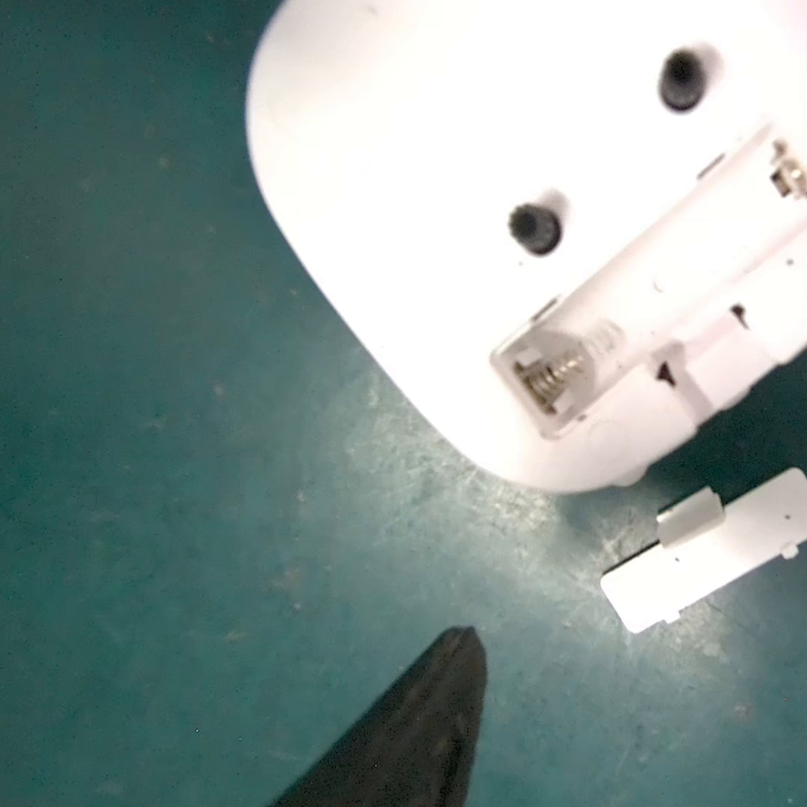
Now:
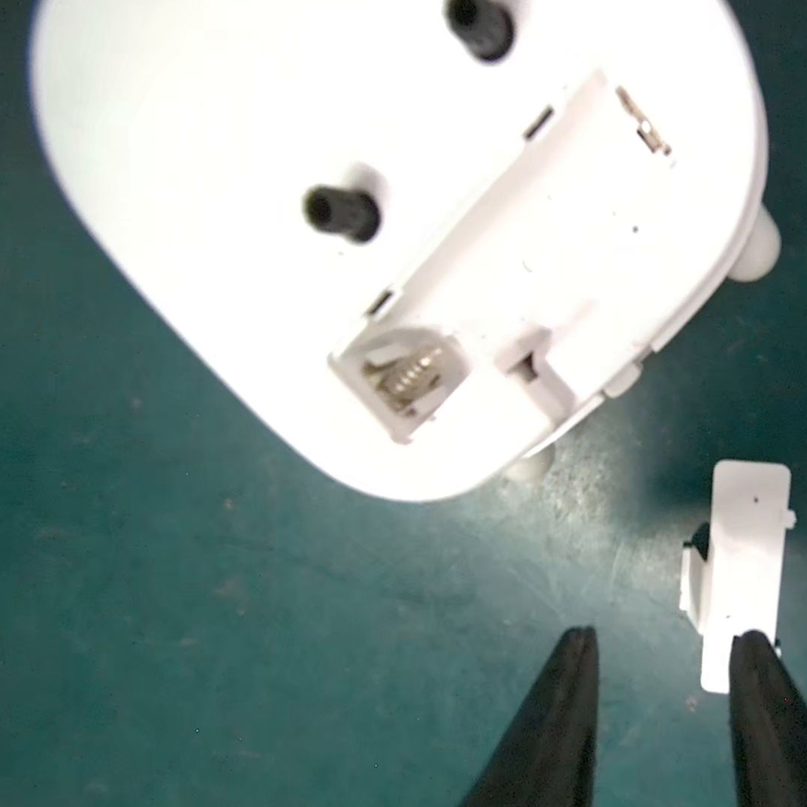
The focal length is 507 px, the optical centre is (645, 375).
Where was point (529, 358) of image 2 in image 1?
moved
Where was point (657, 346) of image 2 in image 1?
moved
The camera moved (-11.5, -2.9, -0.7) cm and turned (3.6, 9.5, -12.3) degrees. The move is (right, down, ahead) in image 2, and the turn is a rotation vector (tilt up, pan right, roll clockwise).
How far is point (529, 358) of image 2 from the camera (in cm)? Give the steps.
In image 1: it moved, so can't triangulate
Estimated depth ≈ 7.9 cm
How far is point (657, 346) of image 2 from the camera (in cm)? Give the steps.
In image 1: it moved, so can't triangulate
Estimated depth ≈ 8.1 cm
